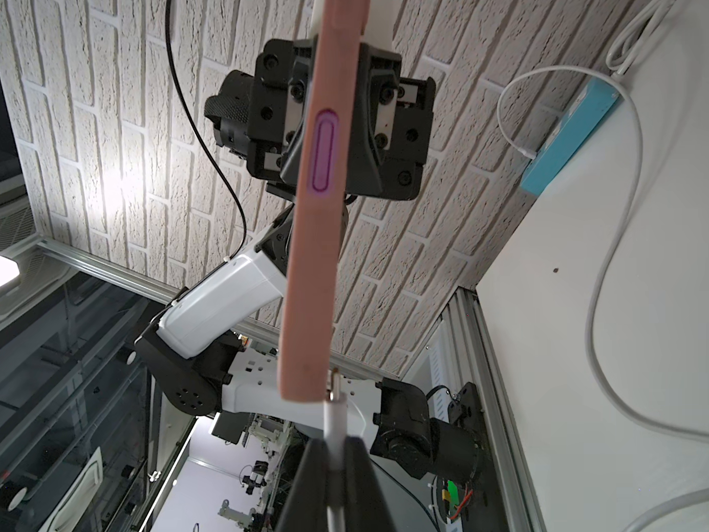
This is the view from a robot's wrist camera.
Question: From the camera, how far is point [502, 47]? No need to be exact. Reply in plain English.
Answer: The camera is 506 mm from point [502, 47].

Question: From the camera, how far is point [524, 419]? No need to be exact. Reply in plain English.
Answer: The camera is 416 mm from point [524, 419].

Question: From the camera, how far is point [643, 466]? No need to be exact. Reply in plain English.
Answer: The camera is 277 mm from point [643, 466].

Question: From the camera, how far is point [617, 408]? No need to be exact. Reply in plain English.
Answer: The camera is 313 mm from point [617, 408].

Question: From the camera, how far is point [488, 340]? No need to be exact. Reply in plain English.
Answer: The camera is 574 mm from point [488, 340].

